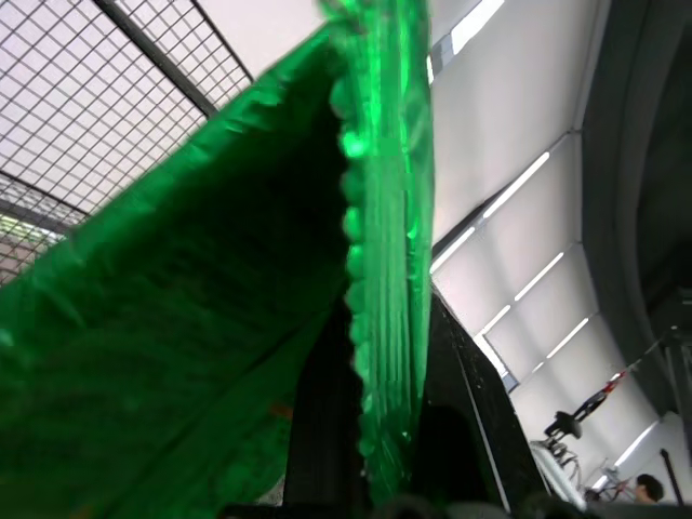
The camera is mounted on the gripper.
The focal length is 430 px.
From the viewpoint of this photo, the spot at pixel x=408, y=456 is 64 mm away.
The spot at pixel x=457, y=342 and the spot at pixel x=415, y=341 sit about 16 mm from each other.
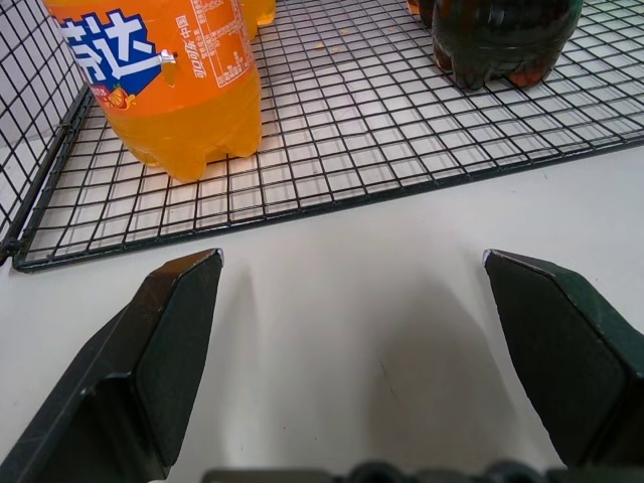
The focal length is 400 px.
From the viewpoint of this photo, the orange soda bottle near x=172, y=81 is 129 mm away.
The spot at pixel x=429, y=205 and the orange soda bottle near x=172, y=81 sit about 97 mm from each other.
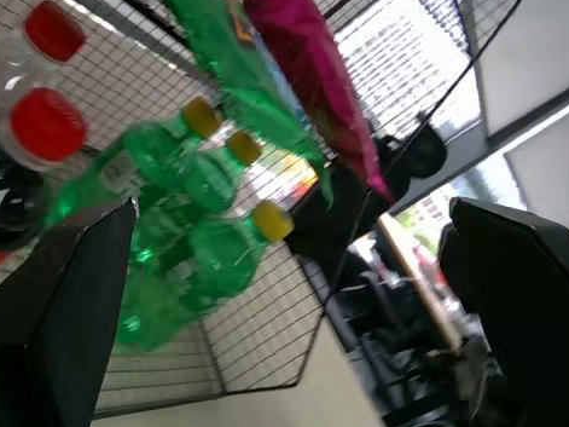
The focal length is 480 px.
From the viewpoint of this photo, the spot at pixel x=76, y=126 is 183 mm away.
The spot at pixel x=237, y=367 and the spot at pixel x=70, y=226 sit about 440 mm from each other.
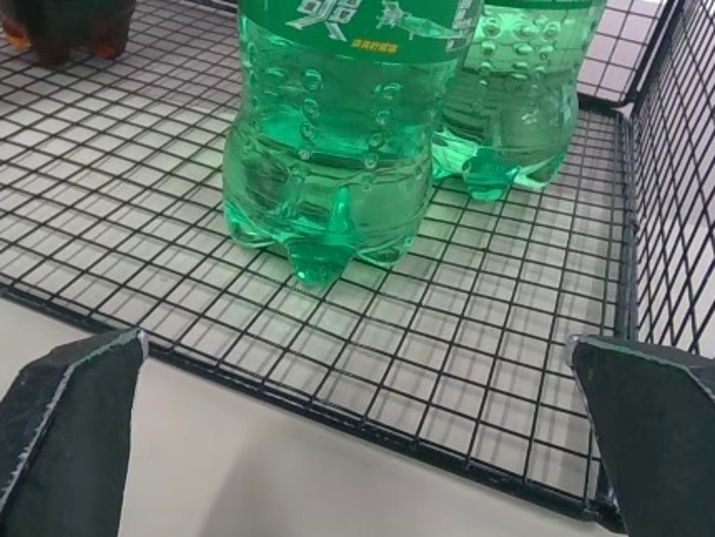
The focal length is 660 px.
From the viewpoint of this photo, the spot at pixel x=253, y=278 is 198 mm away.
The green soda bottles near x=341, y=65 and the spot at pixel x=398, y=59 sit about 14 mm from each other.
